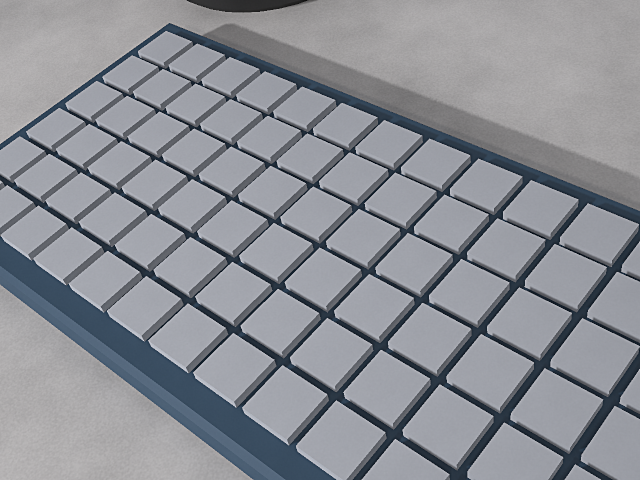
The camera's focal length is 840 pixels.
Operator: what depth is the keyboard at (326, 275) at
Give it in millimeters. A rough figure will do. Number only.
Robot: 245
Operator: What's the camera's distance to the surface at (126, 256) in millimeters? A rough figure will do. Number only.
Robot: 267
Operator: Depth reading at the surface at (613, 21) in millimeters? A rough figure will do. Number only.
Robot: 333
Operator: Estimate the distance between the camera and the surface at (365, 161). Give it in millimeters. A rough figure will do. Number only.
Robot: 276
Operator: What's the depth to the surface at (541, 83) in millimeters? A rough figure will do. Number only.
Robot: 315
